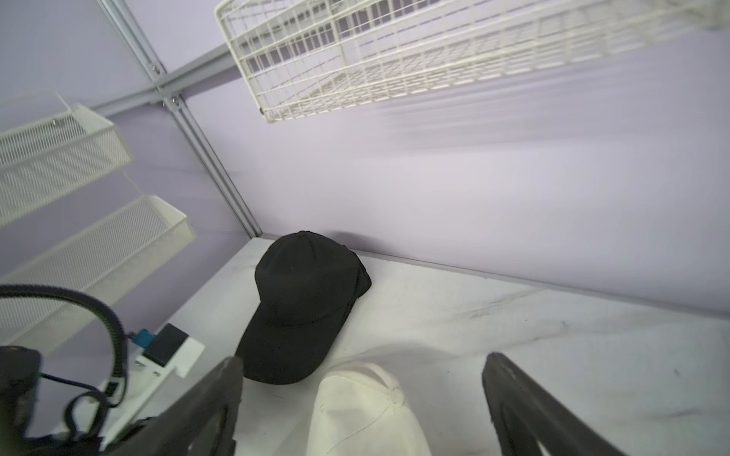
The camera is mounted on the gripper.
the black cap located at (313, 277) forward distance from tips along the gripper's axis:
246 millimeters
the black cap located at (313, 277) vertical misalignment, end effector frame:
152 millimeters down
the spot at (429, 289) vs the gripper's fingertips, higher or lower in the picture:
higher
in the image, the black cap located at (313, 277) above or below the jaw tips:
above
